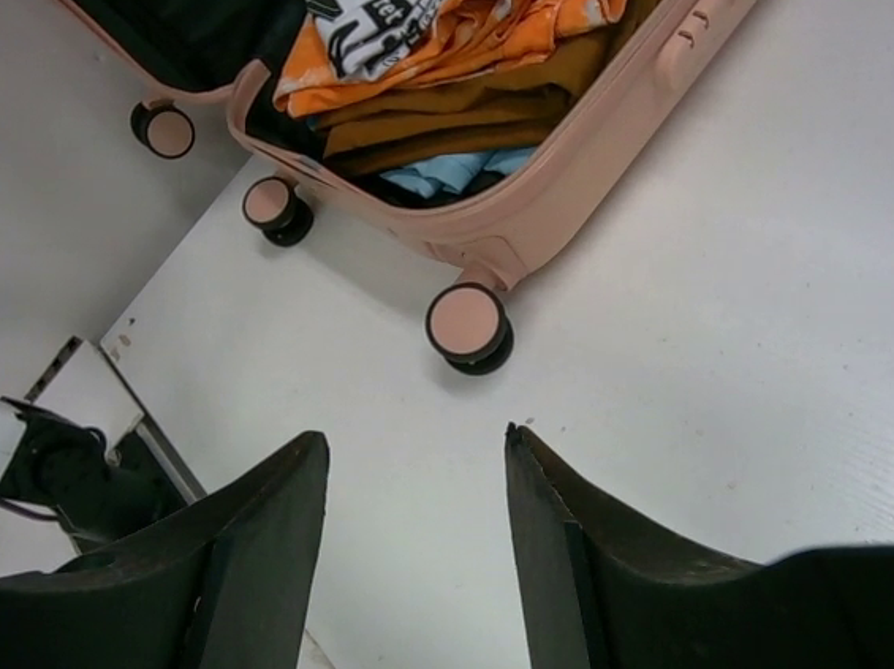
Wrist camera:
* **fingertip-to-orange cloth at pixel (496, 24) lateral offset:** right 5cm
